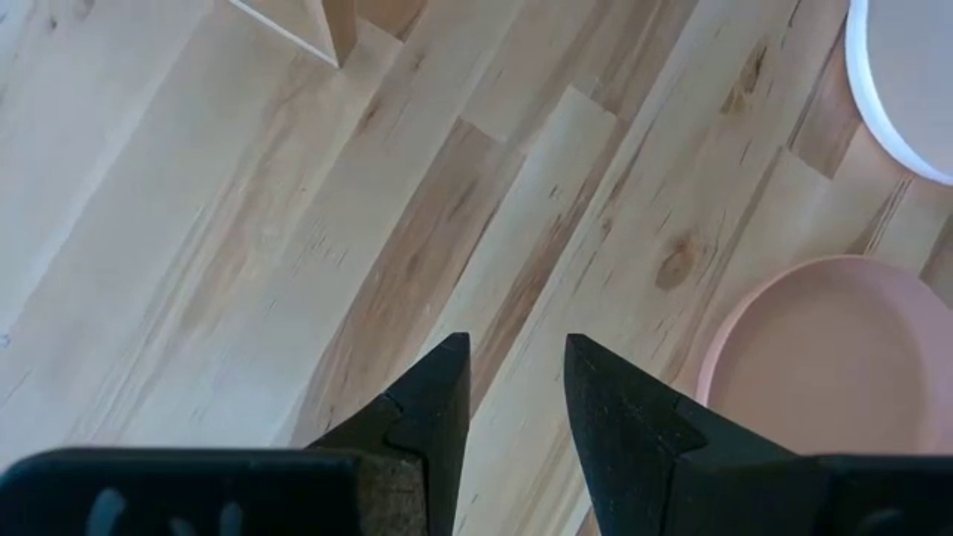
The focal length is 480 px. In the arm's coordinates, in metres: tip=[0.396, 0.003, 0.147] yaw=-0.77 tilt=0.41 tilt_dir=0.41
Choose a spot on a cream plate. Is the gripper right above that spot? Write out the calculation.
Cream plate: at (894, 90)
Where the gripper would land: (453, 315)
Offset right in the picture ≈ 0.286 m
Offset up in the picture ≈ 0.141 m
Picture right, in the arm's axes = (cos(yaw), sin(yaw)) = (cos(-0.77), sin(-0.77)) = (0.718, -0.696)
Picture up, in the arm's axes = (-sin(yaw), cos(yaw)) = (0.696, 0.718)
Move = offset right · picture right + offset up · picture up = 0.286 · (0.718, -0.696) + 0.141 · (0.696, 0.718) = (0.303, -0.098) m
Goal = tip + move = (0.396, 0.003) + (0.303, -0.098) = (0.699, -0.095) m
Distance to move = √(0.303² + (-0.098)²) = 0.318 m
Lined up (within 0.02 m)? 0.318 ≥ 0.02, so no
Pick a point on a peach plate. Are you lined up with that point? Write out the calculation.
Peach plate: at (842, 358)
Where the gripper would land: (453, 315)
Offset right in the picture ≈ 0.248 m
Offset up in the picture ≈ -0.031 m
Picture right, in the arm's axes = (cos(yaw), sin(yaw)) = (cos(-0.77), sin(-0.77)) = (0.718, -0.696)
Picture up, in the arm's axes = (-sin(yaw), cos(yaw)) = (0.696, 0.718)
Move = offset right · picture right + offset up · picture up = 0.248 · (0.718, -0.696) + (-0.031) · (0.696, 0.718) = (0.156, -0.195) m
Goal = tip + move = (0.396, 0.003) + (0.156, -0.195) = (0.552, -0.192) m
Distance to move = √(0.156² + (-0.195)²) = 0.250 m
Lined up (within 0.02 m)? 0.250 ≥ 0.02, so no
